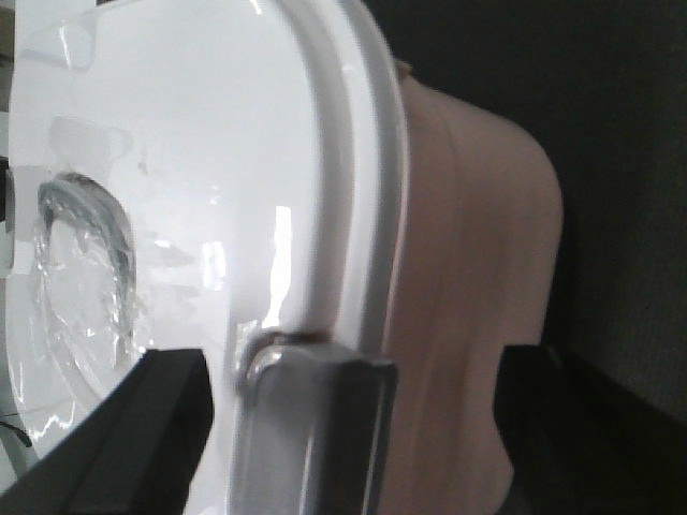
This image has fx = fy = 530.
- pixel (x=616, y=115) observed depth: 204 mm
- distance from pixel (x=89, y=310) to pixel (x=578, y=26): 210 mm
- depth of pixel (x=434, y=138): 123 mm
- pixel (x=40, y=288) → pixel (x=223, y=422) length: 127 mm
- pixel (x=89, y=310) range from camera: 168 mm
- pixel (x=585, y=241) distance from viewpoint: 211 mm
